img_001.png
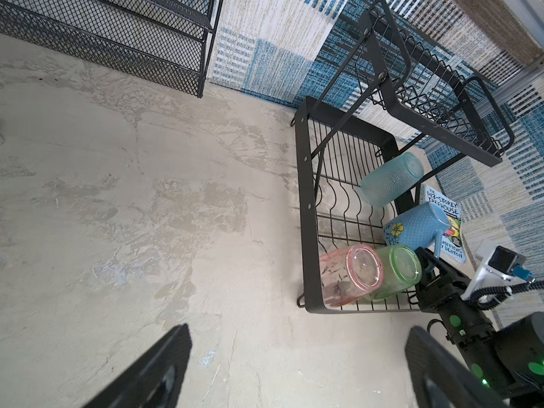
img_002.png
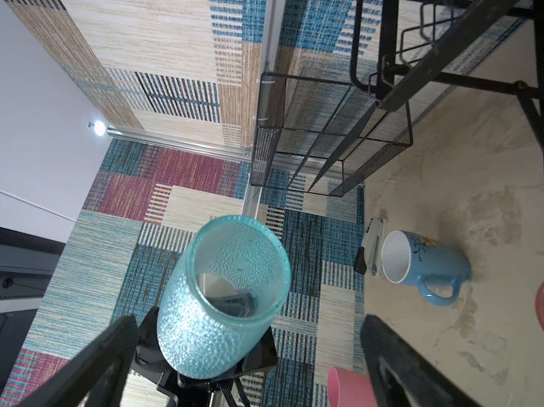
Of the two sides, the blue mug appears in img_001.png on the right.
